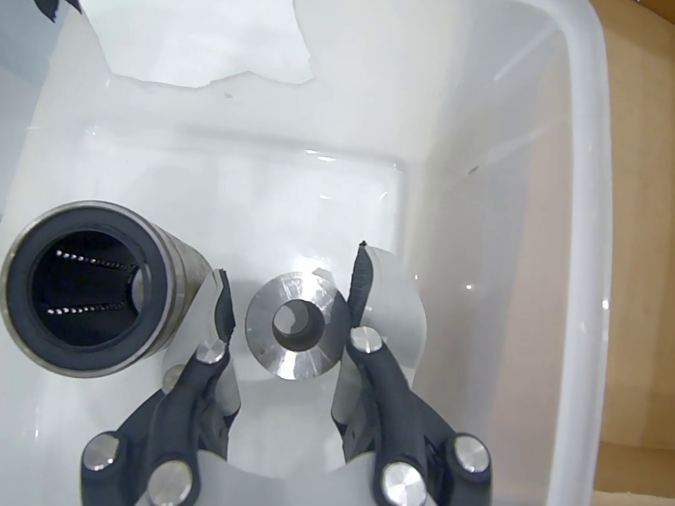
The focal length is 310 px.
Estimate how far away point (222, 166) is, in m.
0.165
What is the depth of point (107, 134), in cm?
16.2
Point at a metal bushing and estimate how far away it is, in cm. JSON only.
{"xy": [95, 287], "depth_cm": 11.5}
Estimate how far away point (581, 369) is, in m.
0.068
